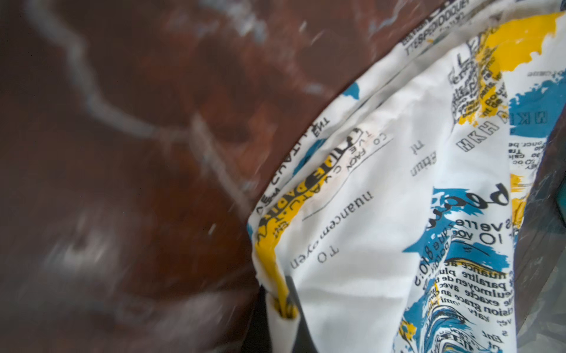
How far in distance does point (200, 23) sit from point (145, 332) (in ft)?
0.370

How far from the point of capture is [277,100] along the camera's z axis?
0.081 meters

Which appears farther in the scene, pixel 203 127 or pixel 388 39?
pixel 388 39

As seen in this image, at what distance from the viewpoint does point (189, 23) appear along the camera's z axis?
0.206 ft

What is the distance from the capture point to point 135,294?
77 millimetres

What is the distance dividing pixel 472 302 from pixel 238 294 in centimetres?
18.2

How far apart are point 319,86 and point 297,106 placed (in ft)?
0.045

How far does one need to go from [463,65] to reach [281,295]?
0.135 meters

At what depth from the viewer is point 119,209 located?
0.221 feet

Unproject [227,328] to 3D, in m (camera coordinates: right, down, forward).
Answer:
(-0.027, 0.072, 0.100)

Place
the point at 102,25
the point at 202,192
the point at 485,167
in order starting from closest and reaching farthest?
1. the point at 102,25
2. the point at 202,192
3. the point at 485,167

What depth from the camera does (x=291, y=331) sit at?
0.206 ft

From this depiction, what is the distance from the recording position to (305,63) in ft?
0.269

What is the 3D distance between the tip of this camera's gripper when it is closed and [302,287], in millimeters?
11

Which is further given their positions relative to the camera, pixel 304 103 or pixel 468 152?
pixel 468 152

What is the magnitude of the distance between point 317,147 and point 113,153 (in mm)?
76

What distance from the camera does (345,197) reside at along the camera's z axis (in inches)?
3.87

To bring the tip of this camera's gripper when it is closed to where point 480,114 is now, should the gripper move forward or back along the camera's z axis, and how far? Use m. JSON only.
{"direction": "forward", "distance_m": 0.022}

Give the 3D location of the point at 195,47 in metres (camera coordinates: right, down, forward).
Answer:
(-0.028, -0.039, 0.065)

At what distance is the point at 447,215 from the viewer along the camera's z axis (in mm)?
139

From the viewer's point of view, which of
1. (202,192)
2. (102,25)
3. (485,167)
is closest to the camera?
(102,25)

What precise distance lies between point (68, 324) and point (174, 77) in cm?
8.9

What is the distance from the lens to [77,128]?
5.8 centimetres

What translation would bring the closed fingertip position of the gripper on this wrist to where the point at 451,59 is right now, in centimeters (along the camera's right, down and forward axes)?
(8.4, -10.4, 0.3)

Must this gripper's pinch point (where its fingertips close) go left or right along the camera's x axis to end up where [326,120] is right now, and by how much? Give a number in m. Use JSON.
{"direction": "right", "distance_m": 0.021}

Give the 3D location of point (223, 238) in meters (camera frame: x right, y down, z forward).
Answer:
(-0.025, 0.026, 0.087)

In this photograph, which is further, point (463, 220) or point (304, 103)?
point (463, 220)
